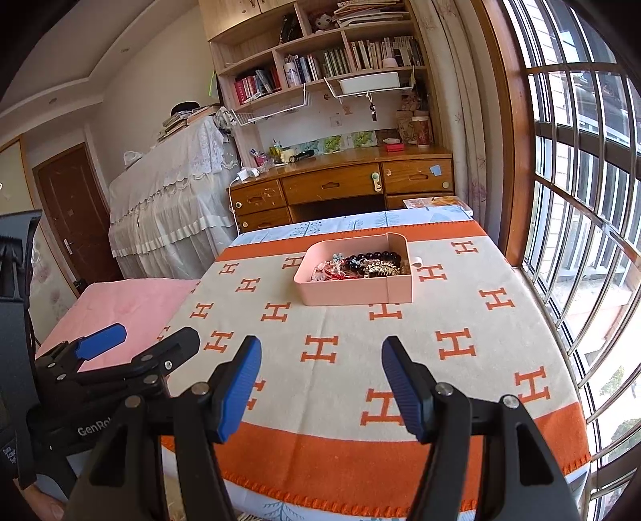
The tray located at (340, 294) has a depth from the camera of 14.2 inches.
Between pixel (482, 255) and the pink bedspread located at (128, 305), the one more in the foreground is pixel (482, 255).
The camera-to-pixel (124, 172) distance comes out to 60.3 inches.
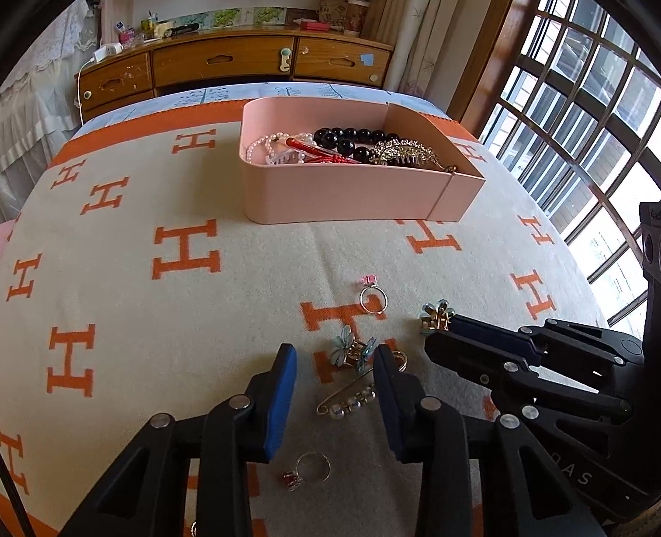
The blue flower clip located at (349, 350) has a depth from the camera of 5.0 inches.
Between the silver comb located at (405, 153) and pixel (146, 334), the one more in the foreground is pixel (146, 334).
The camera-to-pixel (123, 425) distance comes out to 3.4 inches.
